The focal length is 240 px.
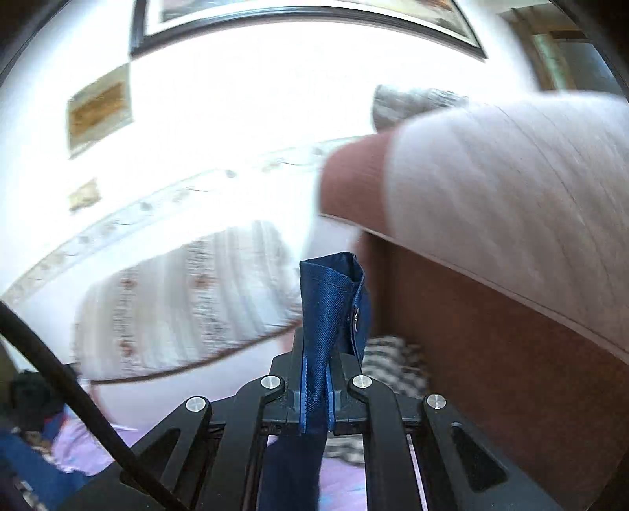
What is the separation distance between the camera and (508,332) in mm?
231

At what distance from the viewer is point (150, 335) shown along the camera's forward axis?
52.1 centimetres

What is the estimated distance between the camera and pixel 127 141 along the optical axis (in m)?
0.562

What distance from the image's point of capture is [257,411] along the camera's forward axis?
0.064 m

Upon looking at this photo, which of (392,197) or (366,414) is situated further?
(392,197)

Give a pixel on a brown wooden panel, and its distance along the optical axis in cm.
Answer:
(491, 353), 26.0 cm

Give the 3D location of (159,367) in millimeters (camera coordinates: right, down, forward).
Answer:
(-394, 253, 506)

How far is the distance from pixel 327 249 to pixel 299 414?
1.877ft

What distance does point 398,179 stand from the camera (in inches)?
13.67

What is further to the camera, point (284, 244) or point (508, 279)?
point (284, 244)

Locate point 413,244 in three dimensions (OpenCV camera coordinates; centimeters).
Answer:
(16.2, -4.1, 35.5)

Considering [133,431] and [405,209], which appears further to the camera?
[133,431]

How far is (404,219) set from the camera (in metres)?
0.356

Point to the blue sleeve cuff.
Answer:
[330,298]

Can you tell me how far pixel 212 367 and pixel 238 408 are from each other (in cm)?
58.8

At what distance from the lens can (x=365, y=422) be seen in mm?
65

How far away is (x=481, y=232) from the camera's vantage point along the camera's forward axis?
0.757 ft

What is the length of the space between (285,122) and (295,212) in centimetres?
32.0

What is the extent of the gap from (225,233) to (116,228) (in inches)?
16.70
